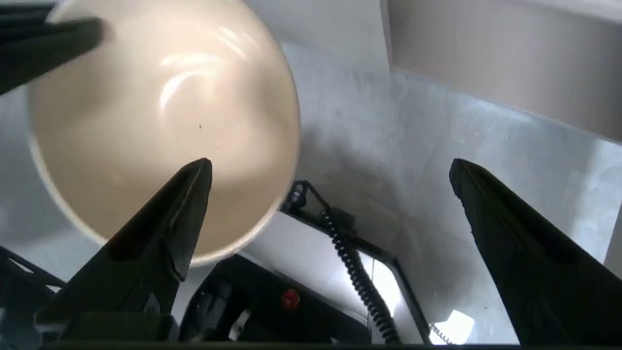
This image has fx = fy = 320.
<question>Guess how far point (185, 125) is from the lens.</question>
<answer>Roughly 9.2 in from the viewpoint.</answer>
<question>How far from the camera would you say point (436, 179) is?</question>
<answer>Depth: 25.9 in.</answer>
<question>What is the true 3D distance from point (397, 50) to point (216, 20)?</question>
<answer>I get 18.1 in.</answer>
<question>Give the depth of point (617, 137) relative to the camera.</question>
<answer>Depth: 18.5 in.</answer>
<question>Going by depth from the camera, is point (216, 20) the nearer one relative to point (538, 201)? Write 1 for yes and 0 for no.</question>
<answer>1</answer>
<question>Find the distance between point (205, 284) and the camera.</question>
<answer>Around 23.0 in.</answer>
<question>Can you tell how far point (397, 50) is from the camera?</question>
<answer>Looks like 22.6 in.</answer>
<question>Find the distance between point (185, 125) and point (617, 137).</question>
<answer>The distance is about 23.7 in.</answer>
